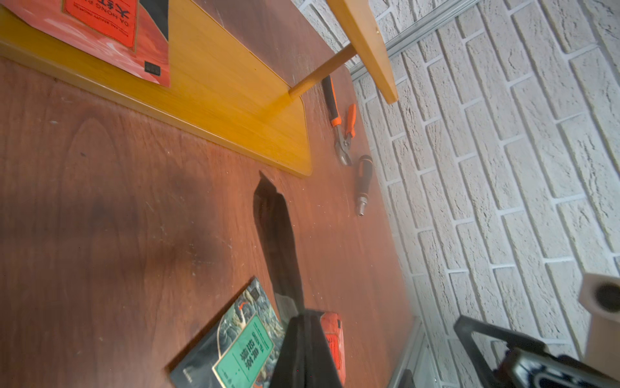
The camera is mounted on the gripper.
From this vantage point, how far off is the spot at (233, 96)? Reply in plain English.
In this image, the depth of the spot at (233, 96) is roughly 0.233 meters.

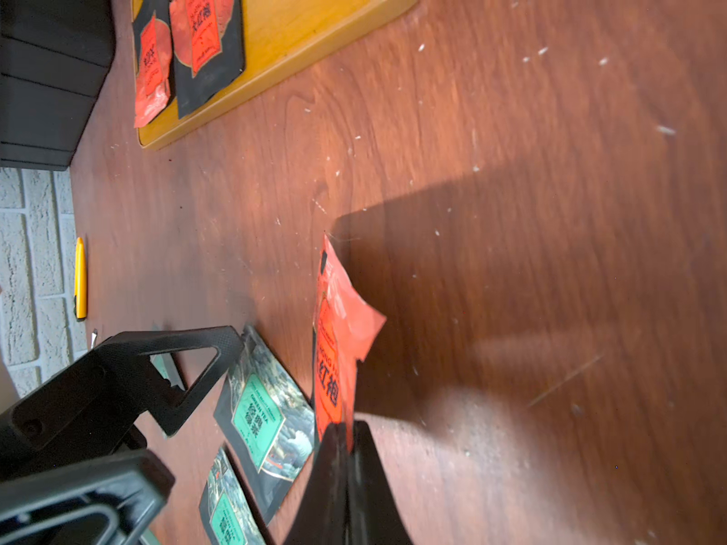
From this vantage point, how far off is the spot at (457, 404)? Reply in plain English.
In this image, the depth of the spot at (457, 404) is roughly 0.110 meters.

